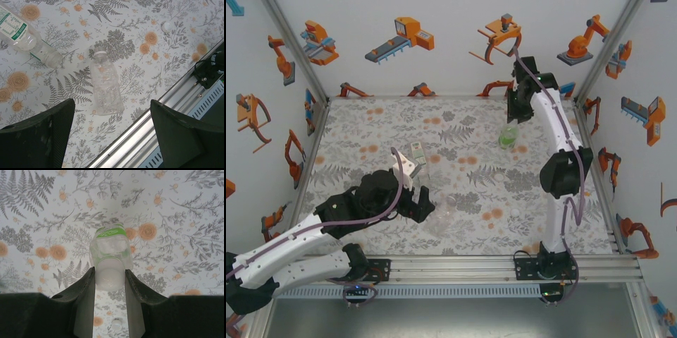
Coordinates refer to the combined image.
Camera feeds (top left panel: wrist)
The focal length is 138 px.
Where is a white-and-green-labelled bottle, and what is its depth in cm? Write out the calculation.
Location: (24, 36)
Opposite edges: (17, 49), (33, 27)
Size in the image = √((33 − 17)² + (49 − 27)²) = 27 px
Actual size ≈ 5.6 cm
Distance from the camera = focal length × actual size ÷ size in the image = 138 × 5.6 ÷ 27 = 28.6 cm
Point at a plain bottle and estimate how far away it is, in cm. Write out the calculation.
Location: (105, 87)
Opposite edges: (100, 46), (110, 114)
Size in the image = √((110 − 100)² + (114 − 46)²) = 69 px
Actual size ≈ 17.0 cm
Distance from the camera = focal length × actual size ÷ size in the image = 138 × 17.0 ÷ 69 = 34.0 cm
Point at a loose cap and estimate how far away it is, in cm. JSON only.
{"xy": [167, 26], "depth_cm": 41.1}
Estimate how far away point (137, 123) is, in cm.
36.4
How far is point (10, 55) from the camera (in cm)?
31.4
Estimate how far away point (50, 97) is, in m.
0.323
